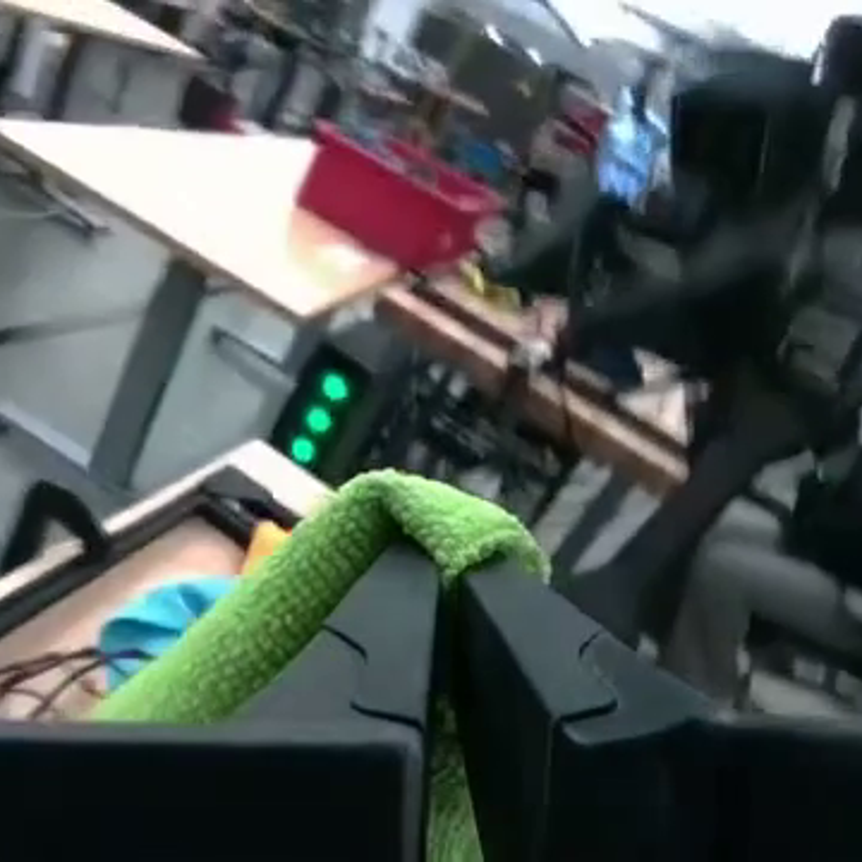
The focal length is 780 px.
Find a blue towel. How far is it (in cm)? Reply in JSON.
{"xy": [154, 621], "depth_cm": 56.2}
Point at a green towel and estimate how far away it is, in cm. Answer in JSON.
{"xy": [233, 654], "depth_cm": 9.8}
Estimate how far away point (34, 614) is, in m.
0.57
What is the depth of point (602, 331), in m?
0.28
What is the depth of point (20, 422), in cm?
212.8
